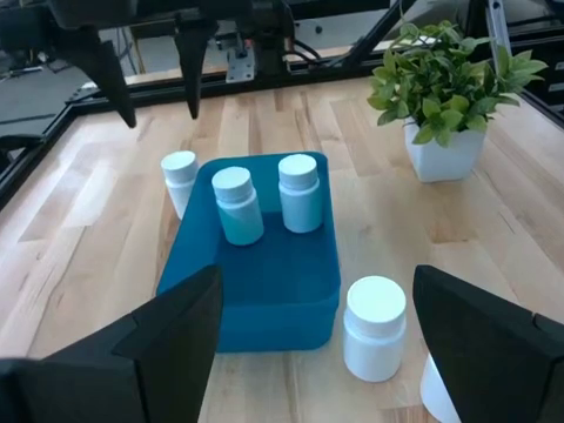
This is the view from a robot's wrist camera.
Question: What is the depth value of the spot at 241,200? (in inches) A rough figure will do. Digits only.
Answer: 14

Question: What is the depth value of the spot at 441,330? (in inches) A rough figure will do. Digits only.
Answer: 4

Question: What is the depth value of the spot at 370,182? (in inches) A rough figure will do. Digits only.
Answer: 17

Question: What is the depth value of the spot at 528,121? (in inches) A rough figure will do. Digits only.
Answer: 20

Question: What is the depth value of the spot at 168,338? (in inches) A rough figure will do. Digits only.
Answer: 3

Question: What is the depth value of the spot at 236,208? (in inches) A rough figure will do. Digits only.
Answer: 14

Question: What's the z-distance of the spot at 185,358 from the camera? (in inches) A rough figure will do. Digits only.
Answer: 3

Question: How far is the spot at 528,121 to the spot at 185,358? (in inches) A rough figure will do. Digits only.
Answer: 23

